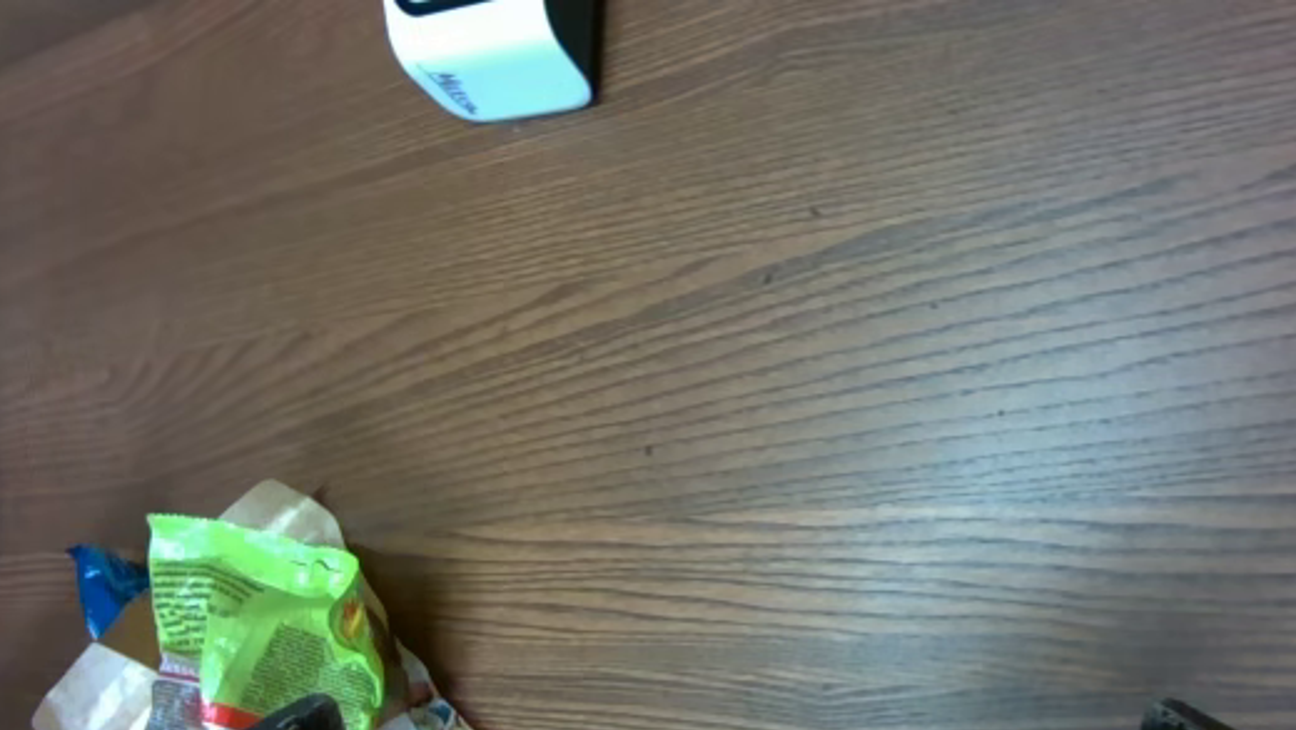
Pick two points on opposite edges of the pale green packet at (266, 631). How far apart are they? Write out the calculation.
True size ~ 10.1 cm
Edges: (155, 614), (375, 648)
Size in pixels = sqrt((375 - 155)**2 + (648 - 614)**2) = 223 px
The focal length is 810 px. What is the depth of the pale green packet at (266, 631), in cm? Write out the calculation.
Distance from the camera = focal length * true size / size in pixels = 810 * 10.1 / 223 = 36.7 cm
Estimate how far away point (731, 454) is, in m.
0.366
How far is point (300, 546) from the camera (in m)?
0.372
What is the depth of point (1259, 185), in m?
0.296
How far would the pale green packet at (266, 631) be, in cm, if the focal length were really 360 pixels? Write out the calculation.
Distance from the camera = focal length * true size / size in pixels = 360 * 10.1 / 223 = 16.3 cm
